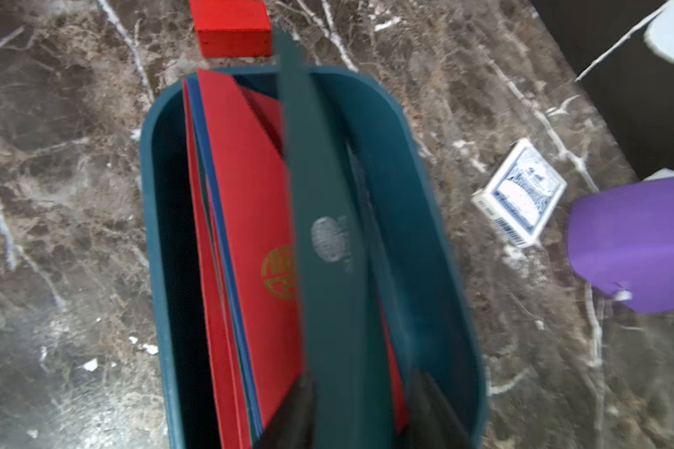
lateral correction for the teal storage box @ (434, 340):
right
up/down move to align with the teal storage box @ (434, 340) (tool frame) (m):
0.082 down
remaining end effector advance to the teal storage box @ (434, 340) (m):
0.089
